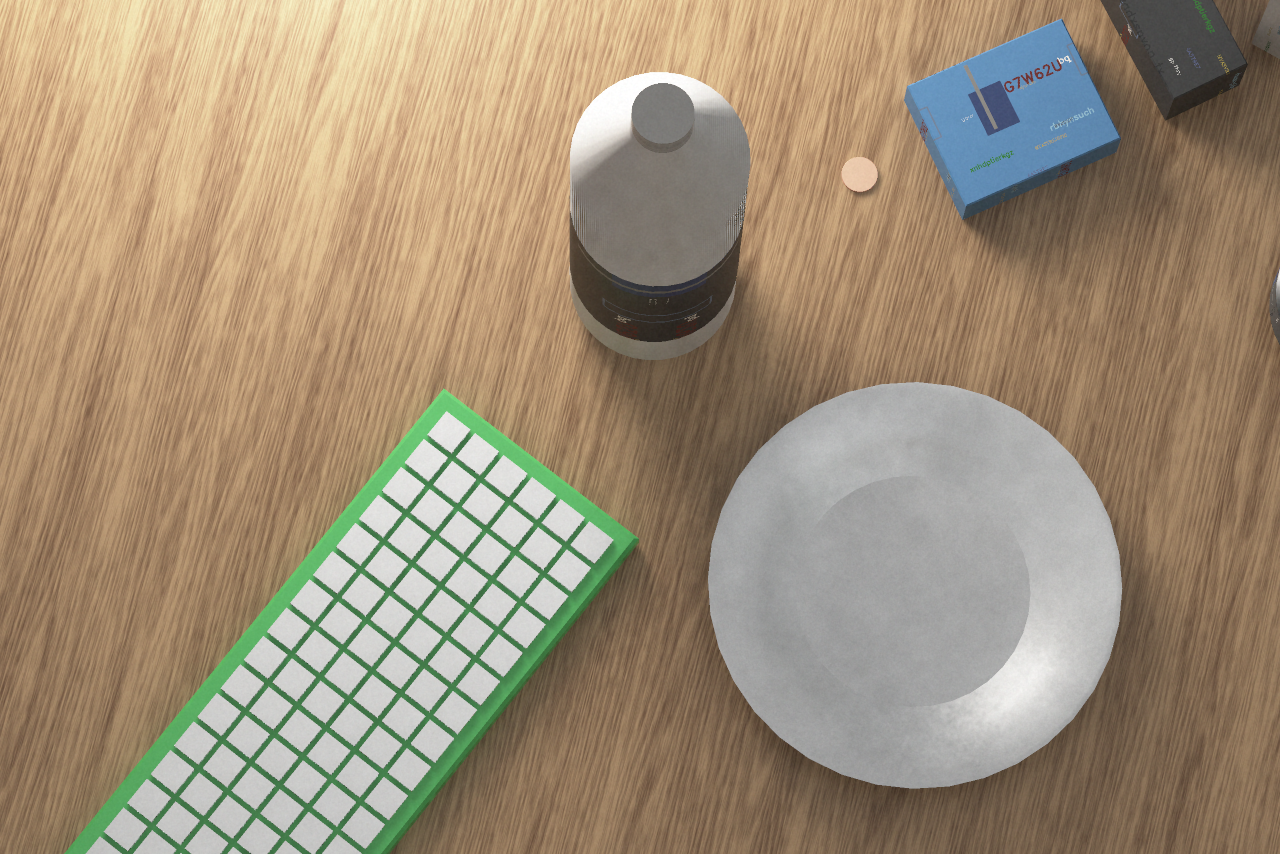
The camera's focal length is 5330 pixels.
How far from the camera would you say the plate seen at 915,585 is (metres)? Round it. 2.8 meters
Can you tell how far the bottle seen at 656,214 is from the camera (metres)? Round it. 2.6 meters
How far into the scene is the box seen at 1012,119, counting from the camera (metres)? Round it. 2.8 meters
Depth estimate for the coin seen at 859,174, please. Report lengths in metres. Round it. 2.8 meters
